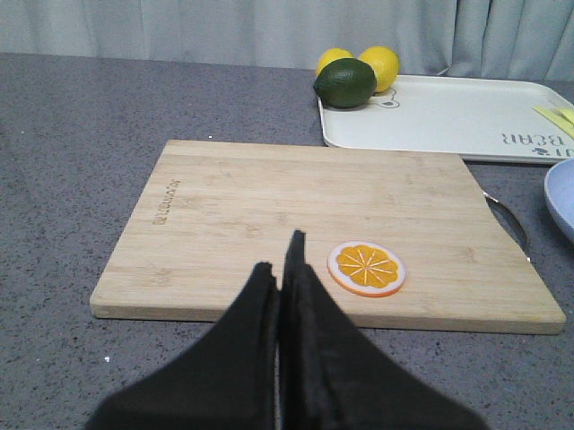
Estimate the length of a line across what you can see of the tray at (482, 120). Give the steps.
Real size: about 32.3 cm
Edge pixels: (320, 111), (552, 123)
Size in the image = sqrt((552 - 320)^2 + (123 - 111)^2) = 232 px
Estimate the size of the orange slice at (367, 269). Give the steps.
Real size: about 5.7 cm
Edge pixels: (329, 256), (403, 281)
Size in the image = sqrt((403 - 329)^2 + (281 - 256)^2) = 78 px
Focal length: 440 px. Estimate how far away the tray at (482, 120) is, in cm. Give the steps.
Depth = focal length * real size / size in the image = 440 * 32.3 / 232 = 61.3 cm
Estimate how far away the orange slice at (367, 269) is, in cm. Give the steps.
Depth = focal length * real size / size in the image = 440 * 5.7 / 78 = 32.2 cm
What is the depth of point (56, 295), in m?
0.32
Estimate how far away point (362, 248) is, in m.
0.35
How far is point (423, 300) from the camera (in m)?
0.31
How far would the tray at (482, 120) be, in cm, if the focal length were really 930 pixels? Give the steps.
Depth = focal length * real size / size in the image = 930 * 32.3 / 232 = 129.5 cm
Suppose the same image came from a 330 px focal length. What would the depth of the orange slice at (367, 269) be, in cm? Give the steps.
Depth = focal length * real size / size in the image = 330 * 5.7 / 78 = 24.1 cm
